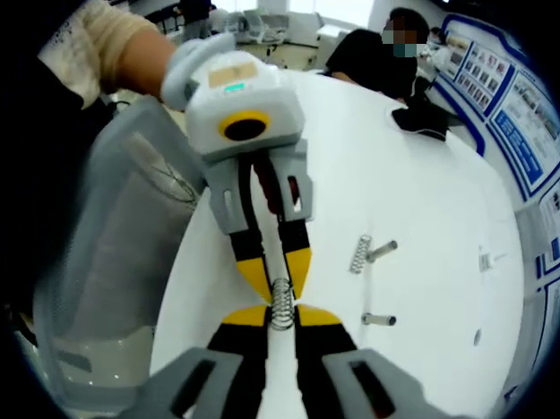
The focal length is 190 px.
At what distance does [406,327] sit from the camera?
0.597 feet

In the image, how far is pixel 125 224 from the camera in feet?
0.608

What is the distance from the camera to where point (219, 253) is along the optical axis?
0.222 meters

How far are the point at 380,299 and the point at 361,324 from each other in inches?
1.68

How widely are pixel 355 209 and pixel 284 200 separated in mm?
165

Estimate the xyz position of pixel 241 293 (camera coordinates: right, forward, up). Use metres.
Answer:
(-0.045, 0.202, -0.097)

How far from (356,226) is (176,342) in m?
0.287

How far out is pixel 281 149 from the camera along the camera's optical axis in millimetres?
138

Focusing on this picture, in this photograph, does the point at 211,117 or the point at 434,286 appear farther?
the point at 434,286

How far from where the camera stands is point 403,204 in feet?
0.900

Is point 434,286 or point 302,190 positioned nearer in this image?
point 302,190

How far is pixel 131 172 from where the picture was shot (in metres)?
0.196

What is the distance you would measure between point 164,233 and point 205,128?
0.777 ft

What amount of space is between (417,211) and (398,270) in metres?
0.122

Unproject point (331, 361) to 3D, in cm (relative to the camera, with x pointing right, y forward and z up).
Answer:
(1.8, 4.8, -5.3)

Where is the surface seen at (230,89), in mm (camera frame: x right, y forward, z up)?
(-23, 74, 57)

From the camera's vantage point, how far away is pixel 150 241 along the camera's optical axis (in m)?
0.229

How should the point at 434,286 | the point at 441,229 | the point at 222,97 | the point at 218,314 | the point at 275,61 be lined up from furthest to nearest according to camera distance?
the point at 275,61 > the point at 441,229 > the point at 434,286 > the point at 218,314 > the point at 222,97

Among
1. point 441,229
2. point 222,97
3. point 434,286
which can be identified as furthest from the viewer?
point 441,229

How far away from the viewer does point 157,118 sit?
0.589 ft

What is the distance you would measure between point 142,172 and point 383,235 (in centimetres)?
36.8

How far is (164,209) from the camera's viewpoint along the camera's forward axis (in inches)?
10.31

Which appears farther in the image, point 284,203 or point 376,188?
point 376,188
